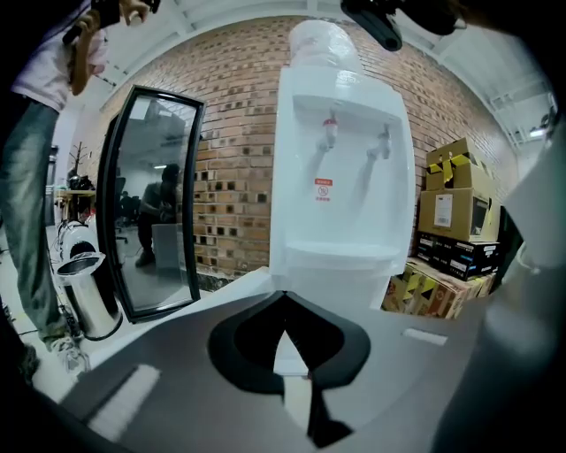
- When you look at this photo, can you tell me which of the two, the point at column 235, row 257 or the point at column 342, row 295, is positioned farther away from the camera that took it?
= point at column 235, row 257
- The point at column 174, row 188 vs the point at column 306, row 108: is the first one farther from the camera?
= Yes.
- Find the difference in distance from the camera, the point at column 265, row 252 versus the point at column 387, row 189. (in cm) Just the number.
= 43.9
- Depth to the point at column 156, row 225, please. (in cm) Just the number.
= 44.2
